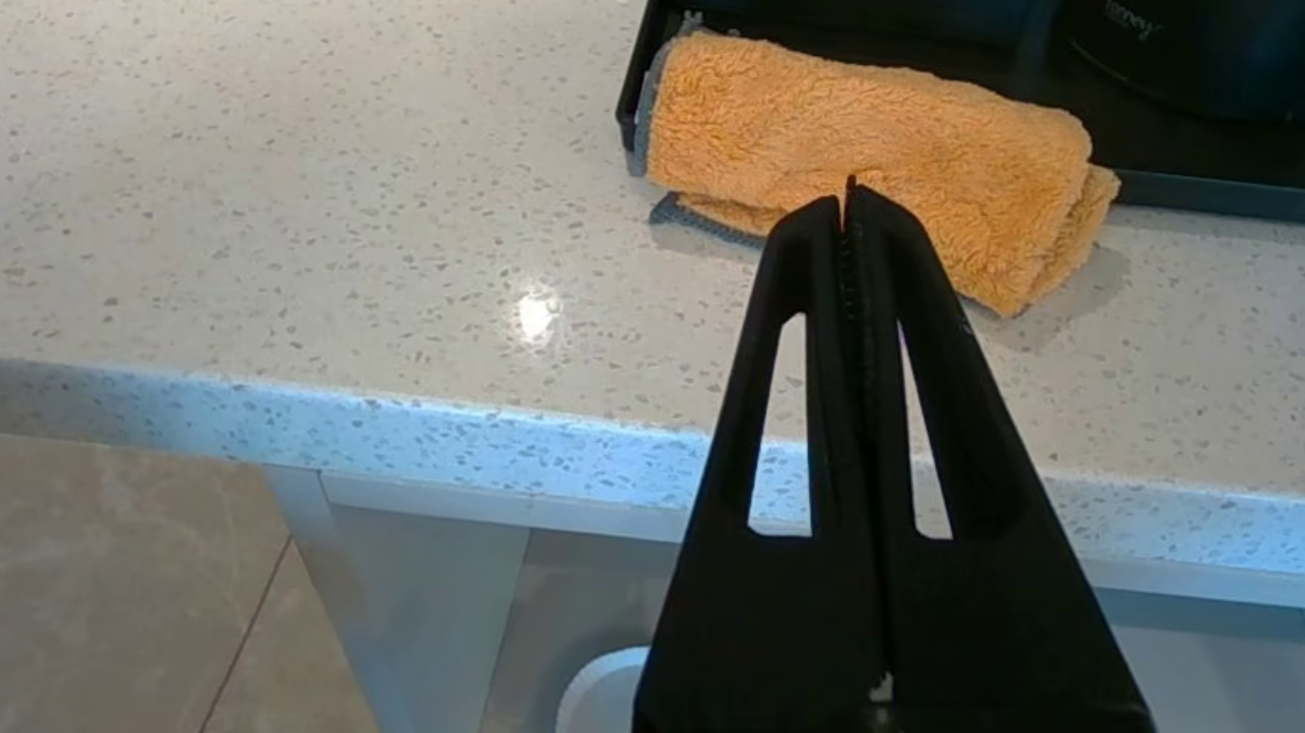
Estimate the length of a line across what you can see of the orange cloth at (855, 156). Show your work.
True span ≈ 15.2 cm
Edge pixels: (656, 93), (1095, 232)
Span in the image = √((1095 - 656)² + (232 - 93)²) = 460 px
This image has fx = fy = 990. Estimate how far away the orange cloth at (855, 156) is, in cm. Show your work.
Depth = focal length × true span / span in the image = 990 × 15.2 / 460 = 32.7 cm
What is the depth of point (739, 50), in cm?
32.7
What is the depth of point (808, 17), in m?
0.44
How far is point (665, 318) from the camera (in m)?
0.31
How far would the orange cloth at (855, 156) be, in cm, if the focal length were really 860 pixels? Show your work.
Depth = focal length × true span / span in the image = 860 × 15.2 / 460 = 28.4 cm
